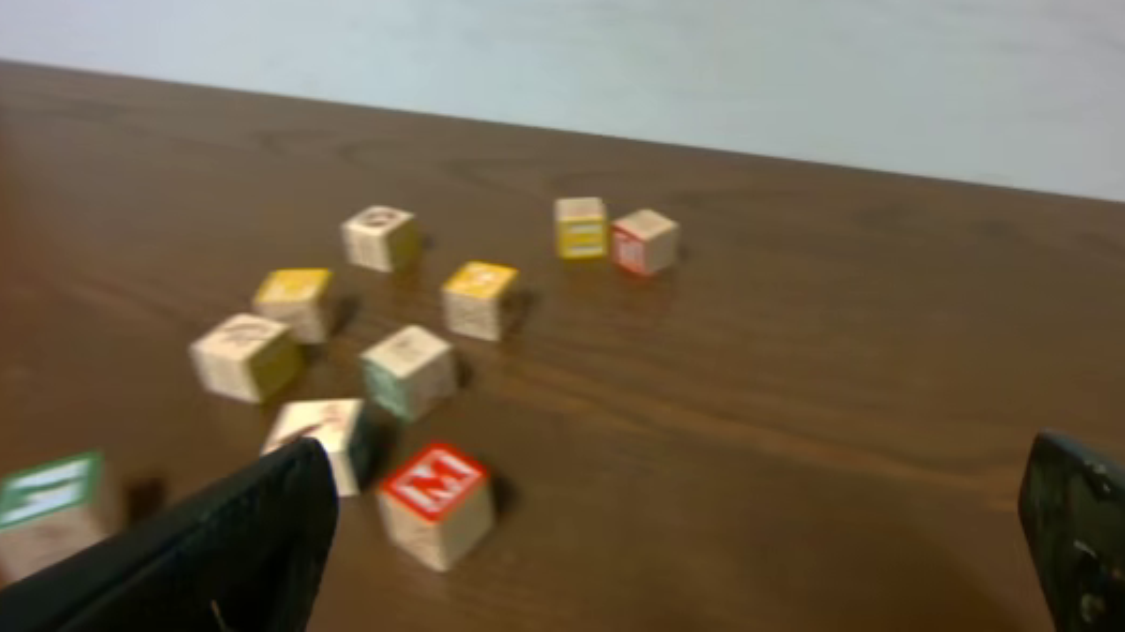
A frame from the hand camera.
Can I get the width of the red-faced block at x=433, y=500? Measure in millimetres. It measures about 45 mm.
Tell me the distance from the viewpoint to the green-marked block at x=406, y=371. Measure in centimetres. 31.8 cm.
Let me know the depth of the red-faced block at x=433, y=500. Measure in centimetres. Estimated at 26.0 cm.
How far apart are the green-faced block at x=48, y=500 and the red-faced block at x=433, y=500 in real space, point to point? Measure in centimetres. 14.1 cm or so.
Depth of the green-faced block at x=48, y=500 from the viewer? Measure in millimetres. I'd estimate 254 mm.
